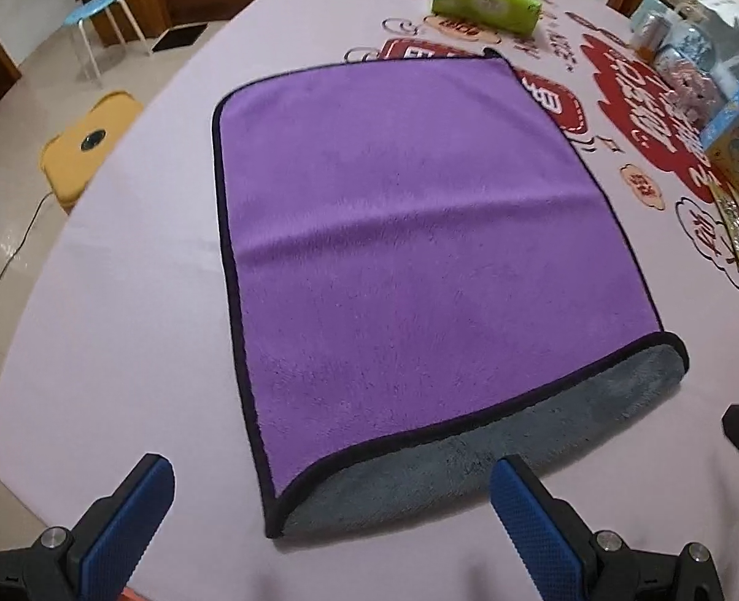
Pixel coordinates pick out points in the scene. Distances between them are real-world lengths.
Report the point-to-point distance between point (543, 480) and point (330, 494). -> The direct distance between point (543, 480) and point (330, 494) works out to 123 millimeters.
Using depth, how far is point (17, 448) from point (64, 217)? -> In the real scene, point (17, 448) and point (64, 217) are separated by 1368 millimeters, point to point.
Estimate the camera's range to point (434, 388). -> Point (434, 388) sits 194 millimeters from the camera.
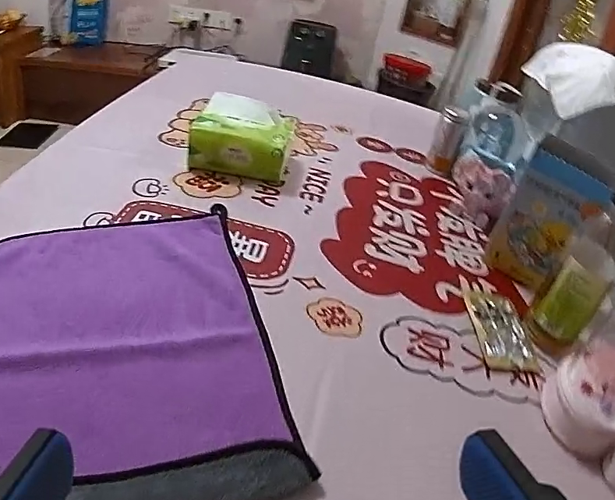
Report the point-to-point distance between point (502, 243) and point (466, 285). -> The direct distance between point (502, 243) and point (466, 285) works out to 81 millimeters.
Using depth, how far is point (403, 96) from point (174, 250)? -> In the real scene, point (403, 96) and point (174, 250) are separated by 1641 millimeters, point to point.
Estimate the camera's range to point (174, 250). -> Point (174, 250) sits 499 millimeters from the camera.
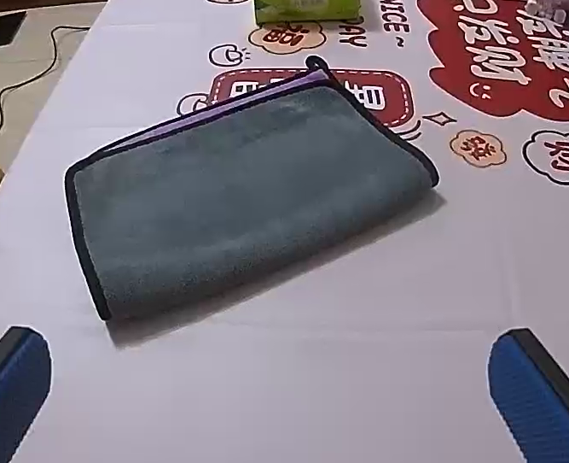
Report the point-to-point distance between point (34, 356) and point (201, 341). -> The direct distance between point (34, 356) and point (201, 341) works out to 281 millimeters.
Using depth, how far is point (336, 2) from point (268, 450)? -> In the real scene, point (336, 2) and point (268, 450) are separated by 509 millimeters, point to point.
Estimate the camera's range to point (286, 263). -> Point (286, 263) sits 408 millimeters from the camera.
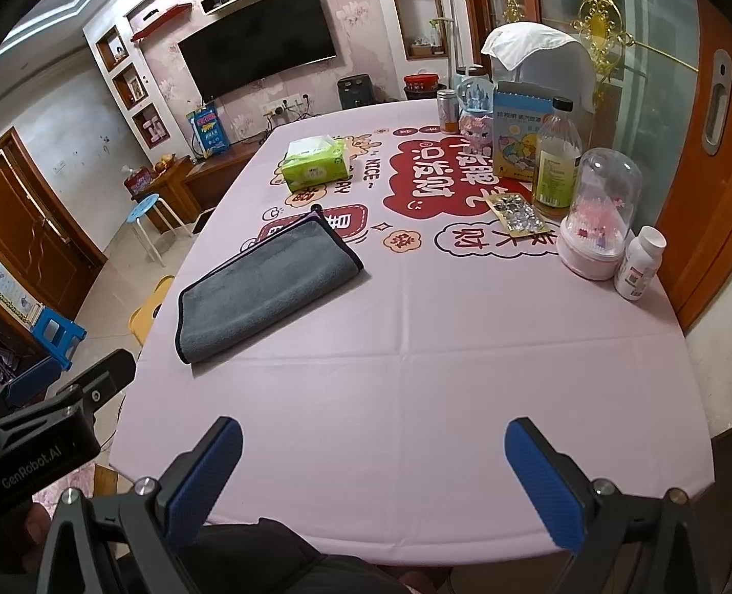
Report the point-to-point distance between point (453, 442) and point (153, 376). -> The direct distance between point (453, 442) and point (153, 376) works out to 464 millimeters.
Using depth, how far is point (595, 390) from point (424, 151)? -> In the real scene, point (595, 390) and point (424, 151) are separated by 592 millimeters, point to point.
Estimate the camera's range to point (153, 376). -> Point (153, 376) sits 420 millimeters from the camera.
